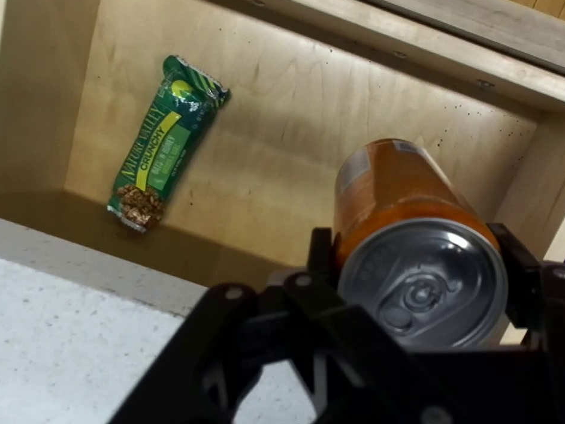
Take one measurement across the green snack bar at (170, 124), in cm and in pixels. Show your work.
True span: about 13.1 cm
Edges: (118, 218), (201, 71)
Span in pixels = sqrt((201 - 118)^2 + (218 - 71)^2) = 169 px
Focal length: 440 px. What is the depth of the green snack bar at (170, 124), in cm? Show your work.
Distance = focal length * true span / span in pixels = 440 * 13.1 / 169 = 34.1 cm
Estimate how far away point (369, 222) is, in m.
0.141
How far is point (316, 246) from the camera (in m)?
0.146
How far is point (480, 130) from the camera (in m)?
0.339
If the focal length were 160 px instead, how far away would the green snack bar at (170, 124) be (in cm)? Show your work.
Distance = focal length * true span / span in pixels = 160 * 13.1 / 169 = 12.4 cm
